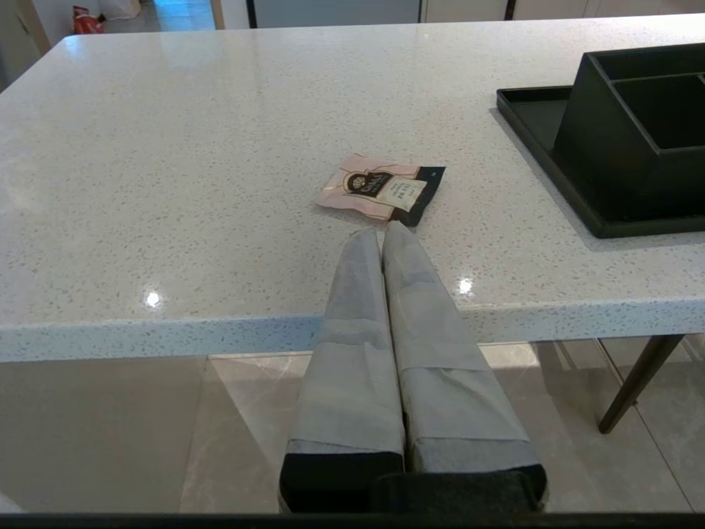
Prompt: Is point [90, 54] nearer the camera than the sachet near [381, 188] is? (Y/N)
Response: N

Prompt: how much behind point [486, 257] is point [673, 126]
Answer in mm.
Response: 61

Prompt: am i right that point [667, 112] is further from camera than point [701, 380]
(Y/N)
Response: N

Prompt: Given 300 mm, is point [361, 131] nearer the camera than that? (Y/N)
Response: N

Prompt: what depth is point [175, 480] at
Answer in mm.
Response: 960

